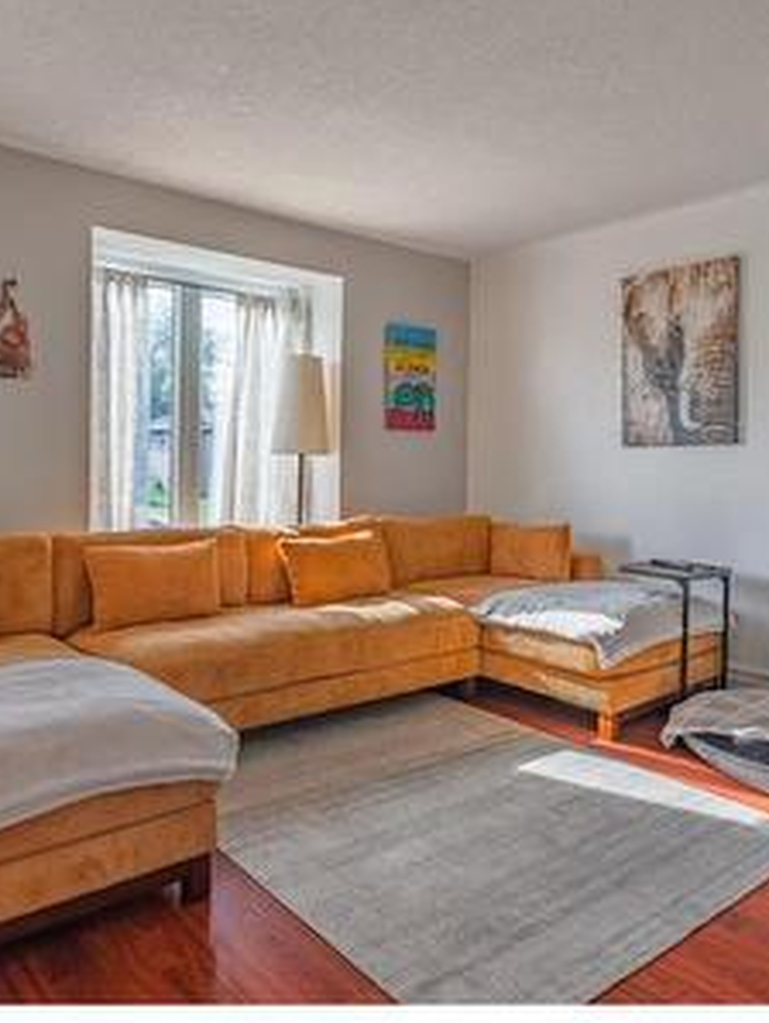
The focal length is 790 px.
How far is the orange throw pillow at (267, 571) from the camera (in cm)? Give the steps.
Edge pixels: (265, 528), (267, 604)
True span ~ 36.9 cm
Span in pixels = sqrt((267 - 265)**2 + (604 - 528)**2) = 76 px
Depth = focal length * true span / span in pixels = 790 * 36.9 / 76 = 383.6 cm
